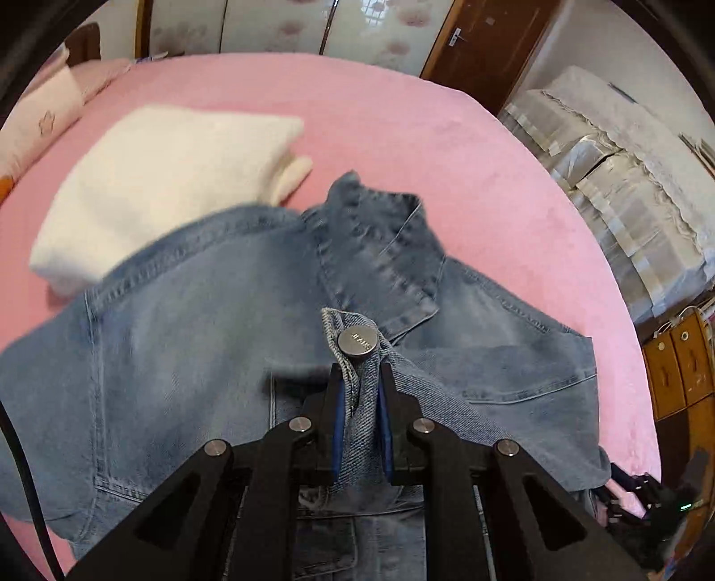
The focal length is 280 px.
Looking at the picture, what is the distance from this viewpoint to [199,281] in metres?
0.17

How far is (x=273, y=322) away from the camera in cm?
19.4

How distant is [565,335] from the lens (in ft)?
0.93

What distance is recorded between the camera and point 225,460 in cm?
5.8

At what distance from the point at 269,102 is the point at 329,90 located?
0.20 m

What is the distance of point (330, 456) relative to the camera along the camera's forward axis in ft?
0.21

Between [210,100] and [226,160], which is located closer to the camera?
[226,160]

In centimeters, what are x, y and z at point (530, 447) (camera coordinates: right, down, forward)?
(16.8, 13.8, 20.1)

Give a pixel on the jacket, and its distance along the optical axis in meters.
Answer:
[187, 340], 0.163 meters

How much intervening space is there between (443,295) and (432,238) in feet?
0.20

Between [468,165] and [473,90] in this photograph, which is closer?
[468,165]

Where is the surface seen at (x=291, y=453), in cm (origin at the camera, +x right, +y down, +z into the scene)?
(-1.7, 3.9, 6.3)

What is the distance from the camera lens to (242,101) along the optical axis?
0.43m

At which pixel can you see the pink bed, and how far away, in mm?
(402, 134), 466 mm

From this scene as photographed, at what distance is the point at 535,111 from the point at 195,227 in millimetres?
1847

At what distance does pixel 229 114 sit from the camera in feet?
0.92

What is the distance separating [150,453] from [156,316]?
0.325ft

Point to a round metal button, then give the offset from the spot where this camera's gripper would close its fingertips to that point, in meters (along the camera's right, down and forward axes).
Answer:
(359, 343), offset (0.002, -0.018, -0.014)

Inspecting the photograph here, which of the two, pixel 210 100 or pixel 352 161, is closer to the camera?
pixel 352 161

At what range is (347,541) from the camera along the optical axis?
138 millimetres
